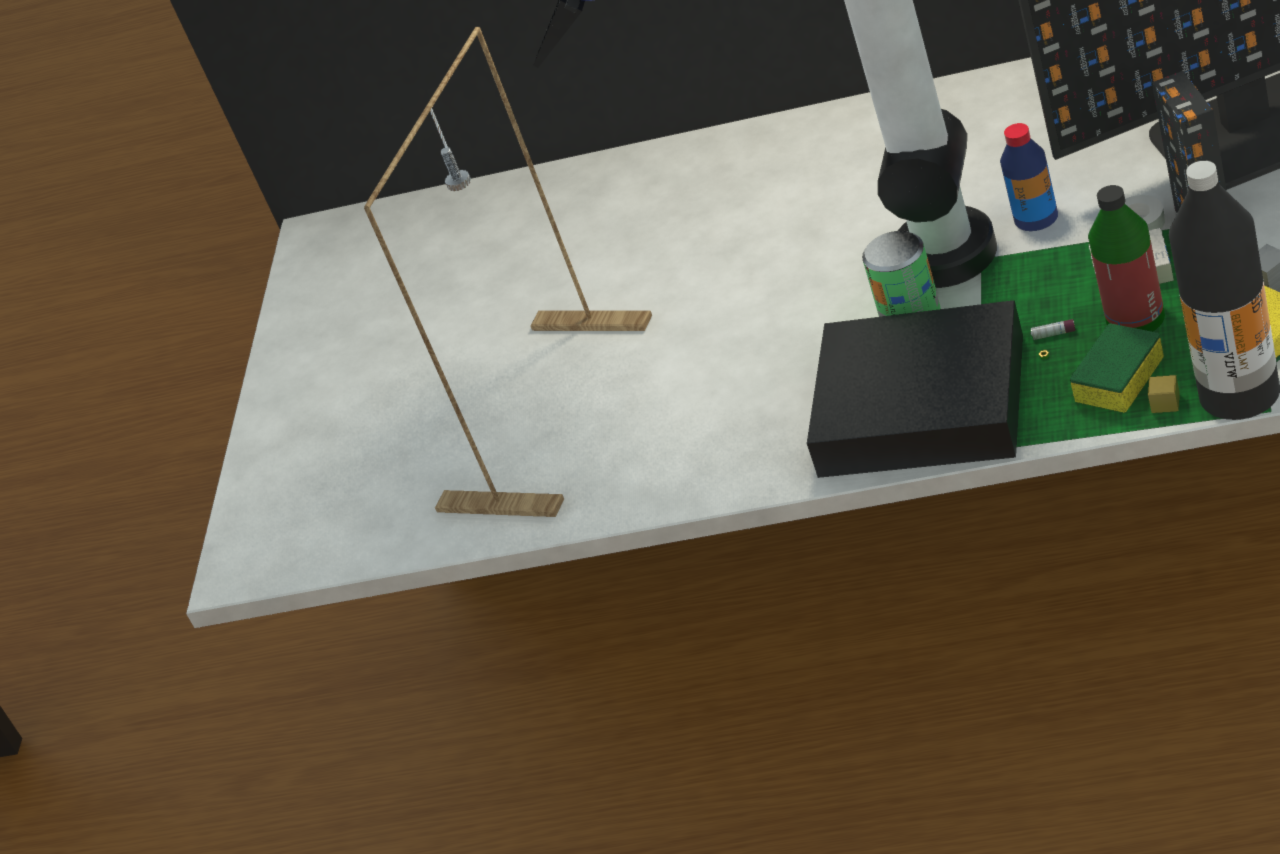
What's the depth to the box at pixel (917,390)? A rough figure will do. 2.8 m.
What's the camera's distance to the block at pixel (1163,394)? A rough figure will do. 2.7 m.
Compute the depth of the bottle at pixel (1125,264) in camera coordinates. A rough figure will do. 2.8 m.
